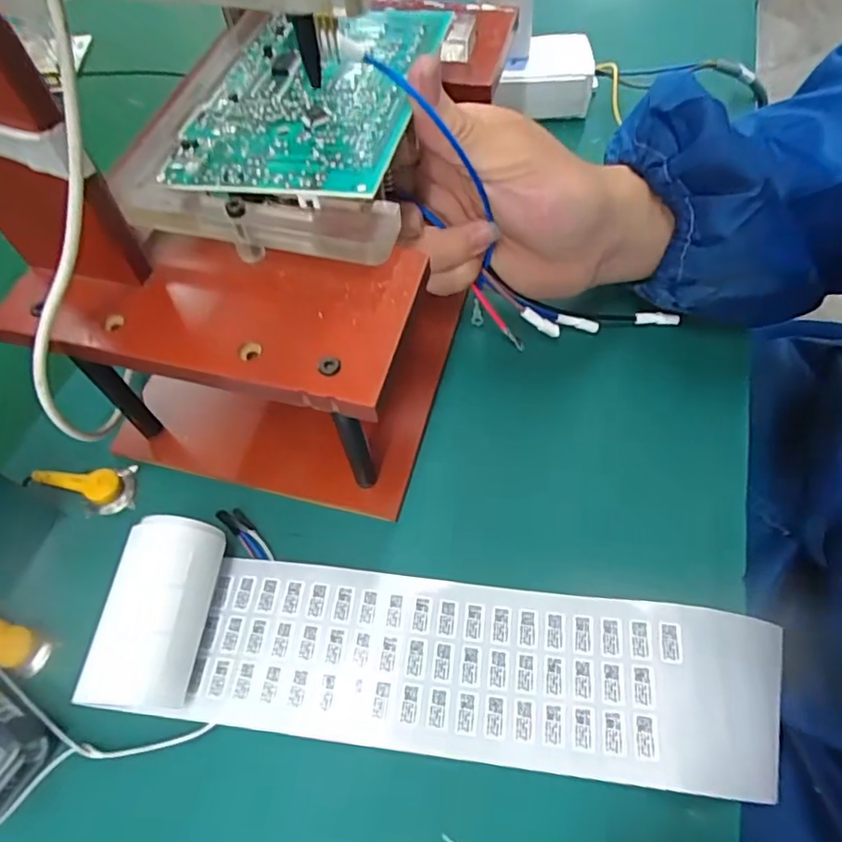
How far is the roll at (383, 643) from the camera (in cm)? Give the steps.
Endpoints: (101, 607), (779, 706)
True size: about 26.1 cm
Size in pixels = sqrt((779 - 101)^2 + (706 - 607)^2) = 685 px
Focal length: about 580 px
Distance = focal length * true size / size in pixels = 580 * 26.1 / 685 = 22.1 cm
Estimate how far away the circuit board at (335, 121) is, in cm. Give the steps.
Endpoints: (159, 182), (452, 15)
True size: about 13.6 cm
Size in pixels = sqrt((452 - 159)^2 + (182 - 15)^2) = 337 px
Distance = focal length * true size / size in pixels = 580 * 13.6 / 337 = 23.4 cm
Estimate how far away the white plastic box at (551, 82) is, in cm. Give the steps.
Endpoints: (499, 80), (595, 79)
True size: about 6.6 cm
Size in pixels = sqrt((595 - 499)^2 + (80 - 79)^2) = 96 px
Distance = focal length * true size / size in pixels = 580 * 6.6 / 96 = 39.9 cm
